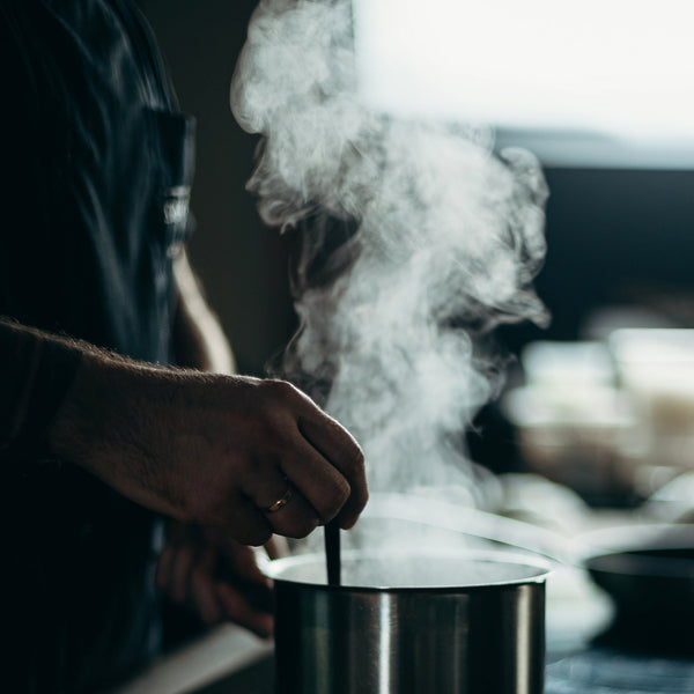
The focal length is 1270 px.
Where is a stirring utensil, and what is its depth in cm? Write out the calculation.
Position in the image: (332, 553)
Edges: (332, 522), (334, 584)
Size in the image = √((334 − 332)² + (584 − 522)²) = 62 px
True size ≈ 3.4 cm
Depth = focal length × true size ÷ size in the image = 1270 × 3.4 ÷ 62 = 69.6 cm
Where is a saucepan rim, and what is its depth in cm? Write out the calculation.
Position in the image: (486, 556)
Edges: (264, 570), (551, 570)
Size in the image = 551 − 264 = 287 px
True size ≈ 15.7 cm
Depth = focal length × true size ÷ size in the image = 1270 × 15.7 ÷ 287 = 69.5 cm
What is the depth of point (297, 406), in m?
0.68
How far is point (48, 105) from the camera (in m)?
0.87
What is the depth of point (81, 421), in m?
0.67
